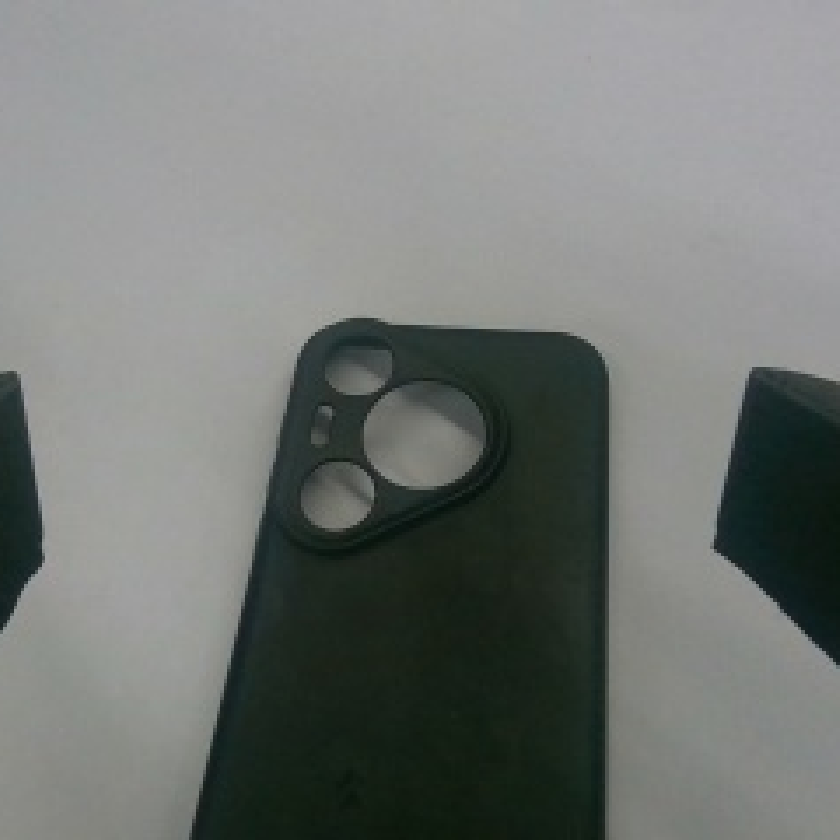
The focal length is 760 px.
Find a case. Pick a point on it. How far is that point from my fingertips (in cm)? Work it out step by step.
Where the fingertips would meet: pixel (384, 464), depth ~ 11.2 cm
Case: pixel (425, 631), depth ~ 15.8 cm
Ahead = object depth - fingertip depth = 15.8 - 11.2 = 4.6 cm
Right of the fingertips ~ 1.2 cm
Down from the fingertips ~ 3.8 cm
Distance = sqrt(ahead**2 + right**2 + down**2) = sqrt(4.6**2 + 1.2**2 + 3.8**2) = 6.1 cm
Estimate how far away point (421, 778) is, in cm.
14.4
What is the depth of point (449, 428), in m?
0.19
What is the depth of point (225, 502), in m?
0.19
